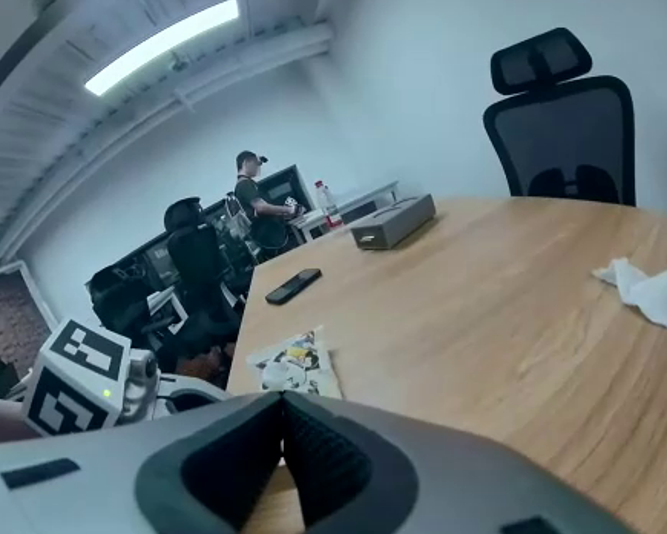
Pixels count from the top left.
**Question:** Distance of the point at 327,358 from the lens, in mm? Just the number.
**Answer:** 263

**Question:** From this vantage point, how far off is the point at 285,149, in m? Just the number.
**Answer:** 2.697

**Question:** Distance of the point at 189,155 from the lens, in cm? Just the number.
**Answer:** 237.4

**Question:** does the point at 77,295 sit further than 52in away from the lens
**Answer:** yep

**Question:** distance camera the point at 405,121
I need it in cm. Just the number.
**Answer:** 182.2

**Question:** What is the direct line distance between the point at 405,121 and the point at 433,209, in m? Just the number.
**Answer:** 1.568

